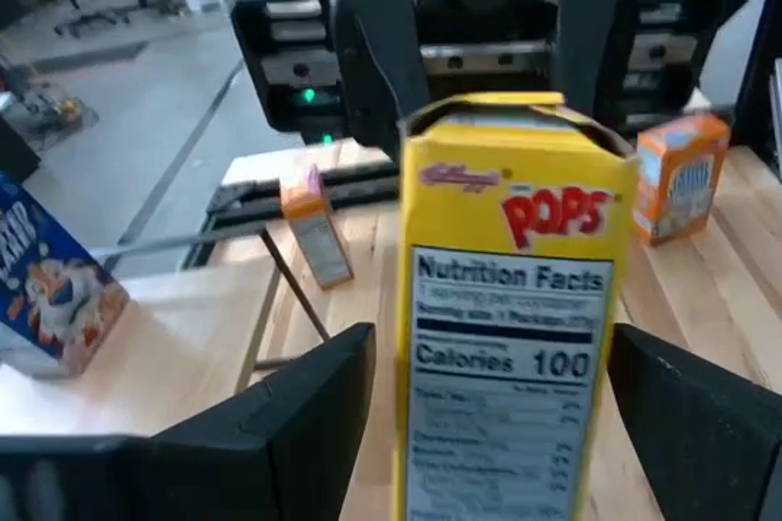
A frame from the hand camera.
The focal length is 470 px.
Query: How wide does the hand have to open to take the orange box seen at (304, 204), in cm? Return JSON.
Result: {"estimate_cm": 3.9}
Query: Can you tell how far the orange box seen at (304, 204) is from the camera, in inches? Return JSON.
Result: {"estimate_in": 18.6}
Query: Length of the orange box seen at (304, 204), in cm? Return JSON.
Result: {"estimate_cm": 13.3}
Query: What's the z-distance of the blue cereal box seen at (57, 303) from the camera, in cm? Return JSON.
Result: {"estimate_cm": 31.1}
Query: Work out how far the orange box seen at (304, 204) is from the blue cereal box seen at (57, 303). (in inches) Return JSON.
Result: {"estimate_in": 8.5}
